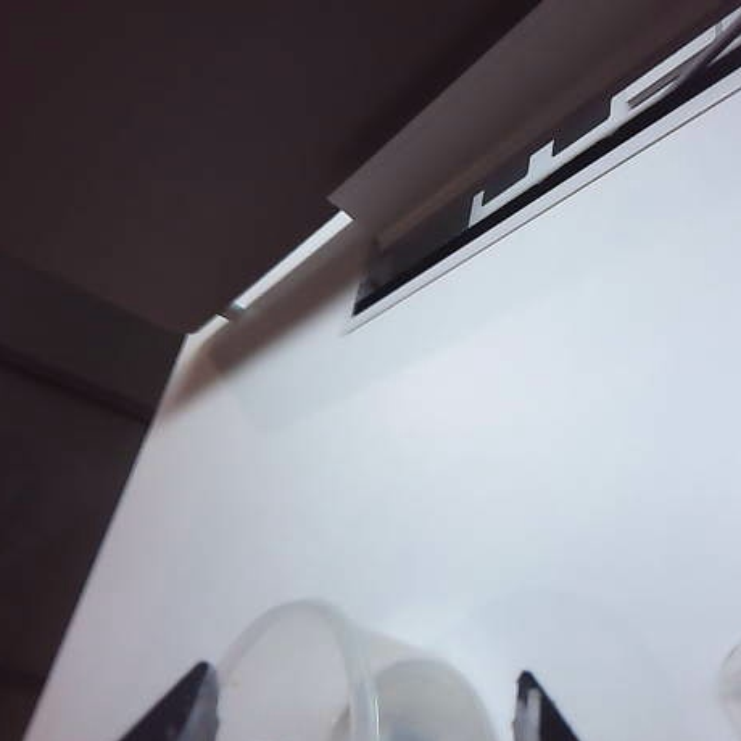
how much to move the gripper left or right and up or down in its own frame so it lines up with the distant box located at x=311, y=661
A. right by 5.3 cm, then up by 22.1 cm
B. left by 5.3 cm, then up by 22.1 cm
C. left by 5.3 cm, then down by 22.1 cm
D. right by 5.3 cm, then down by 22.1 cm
C
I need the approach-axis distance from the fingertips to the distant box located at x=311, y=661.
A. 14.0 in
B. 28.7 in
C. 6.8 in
C
